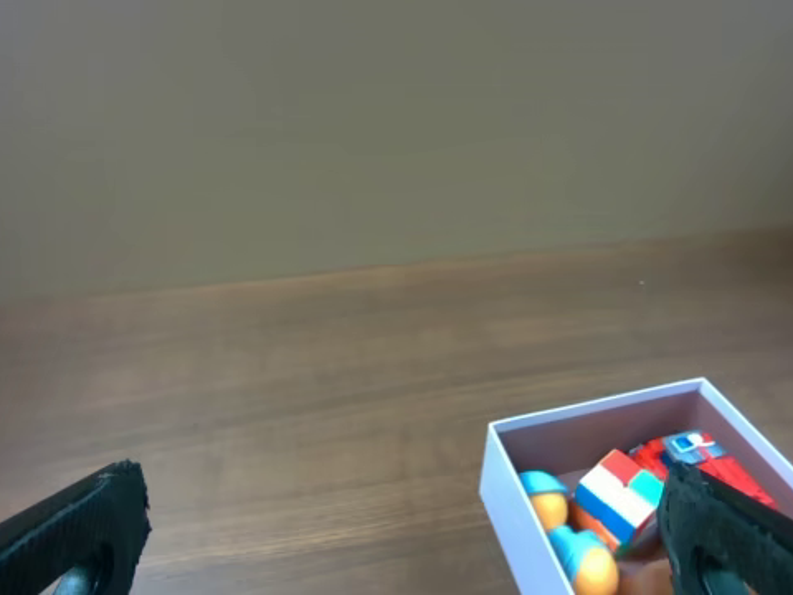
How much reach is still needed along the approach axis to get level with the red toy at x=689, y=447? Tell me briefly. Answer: Approx. 24.0 cm.
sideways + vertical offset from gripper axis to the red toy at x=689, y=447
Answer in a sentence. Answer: Shift 21.4 cm right and 20.4 cm down.
